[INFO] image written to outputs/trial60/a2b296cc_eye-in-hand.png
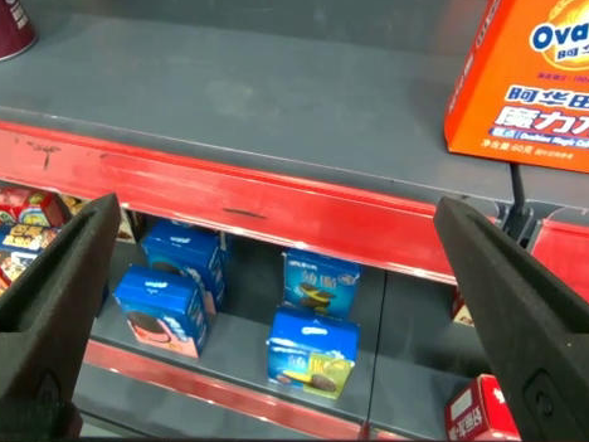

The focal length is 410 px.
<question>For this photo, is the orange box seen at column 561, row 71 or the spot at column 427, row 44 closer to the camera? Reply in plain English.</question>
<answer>The orange box seen at column 561, row 71 is closest.</answer>
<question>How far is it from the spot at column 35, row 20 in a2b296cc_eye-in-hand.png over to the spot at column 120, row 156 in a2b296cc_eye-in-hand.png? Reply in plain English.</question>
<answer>Approximately 22 centimeters.</answer>
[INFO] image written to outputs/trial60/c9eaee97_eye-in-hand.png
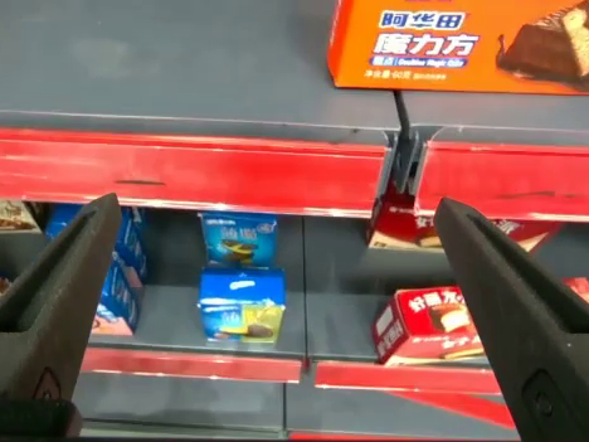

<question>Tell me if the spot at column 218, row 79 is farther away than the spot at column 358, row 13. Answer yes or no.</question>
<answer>yes</answer>
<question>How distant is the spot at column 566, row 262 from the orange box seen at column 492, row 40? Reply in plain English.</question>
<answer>roughly 58 centimeters</answer>
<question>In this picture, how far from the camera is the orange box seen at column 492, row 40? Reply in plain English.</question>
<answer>Around 21 centimeters.</answer>
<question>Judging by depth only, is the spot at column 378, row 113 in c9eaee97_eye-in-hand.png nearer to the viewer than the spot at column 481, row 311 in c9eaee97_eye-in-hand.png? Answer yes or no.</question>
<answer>no</answer>
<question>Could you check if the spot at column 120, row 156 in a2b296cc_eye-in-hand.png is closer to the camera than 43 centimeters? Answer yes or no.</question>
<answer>yes</answer>
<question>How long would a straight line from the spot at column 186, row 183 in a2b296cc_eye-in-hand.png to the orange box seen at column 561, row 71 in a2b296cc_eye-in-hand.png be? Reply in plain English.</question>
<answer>Straight line: 19 centimeters.</answer>
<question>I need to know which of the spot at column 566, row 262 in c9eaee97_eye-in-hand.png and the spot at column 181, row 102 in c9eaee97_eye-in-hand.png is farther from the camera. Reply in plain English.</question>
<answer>It's the spot at column 566, row 262 in c9eaee97_eye-in-hand.png.</answer>
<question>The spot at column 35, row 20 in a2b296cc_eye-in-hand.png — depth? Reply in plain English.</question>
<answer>It's about 34 centimeters away.</answer>
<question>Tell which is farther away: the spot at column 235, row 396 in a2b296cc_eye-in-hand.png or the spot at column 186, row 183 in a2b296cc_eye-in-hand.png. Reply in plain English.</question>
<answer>The spot at column 235, row 396 in a2b296cc_eye-in-hand.png, I'd say.</answer>
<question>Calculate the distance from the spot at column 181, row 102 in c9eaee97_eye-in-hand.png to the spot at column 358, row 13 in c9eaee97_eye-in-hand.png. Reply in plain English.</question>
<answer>About 10 centimeters apart.</answer>
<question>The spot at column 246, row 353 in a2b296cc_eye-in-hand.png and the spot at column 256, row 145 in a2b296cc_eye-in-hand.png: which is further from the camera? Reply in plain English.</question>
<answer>Farther: the spot at column 246, row 353 in a2b296cc_eye-in-hand.png</answer>
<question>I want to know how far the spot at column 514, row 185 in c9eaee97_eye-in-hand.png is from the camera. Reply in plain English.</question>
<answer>About 23 centimeters.</answer>
